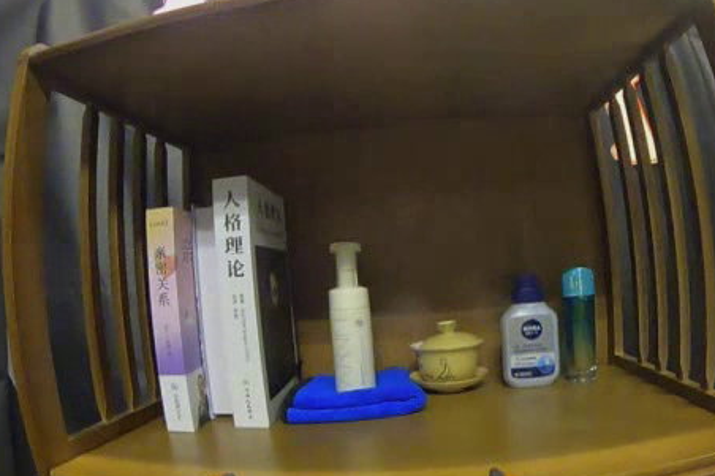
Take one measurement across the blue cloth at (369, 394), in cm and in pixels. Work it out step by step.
Real size ≈ 12.7 cm
Opposite edges: (290, 404), (422, 389)
Size in pixels = sqrt((422 - 290)^2 + (404 - 389)^2) = 133 px
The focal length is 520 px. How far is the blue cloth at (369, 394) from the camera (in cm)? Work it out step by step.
Distance = focal length * real size / size in pixels = 520 * 12.7 / 133 = 49.7 cm
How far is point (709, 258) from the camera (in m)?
0.356
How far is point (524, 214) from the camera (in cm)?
63.4
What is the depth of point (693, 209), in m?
0.369
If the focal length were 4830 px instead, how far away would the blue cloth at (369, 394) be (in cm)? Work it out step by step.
Distance = focal length * real size / size in pixels = 4830 * 12.7 / 133 = 461.2 cm
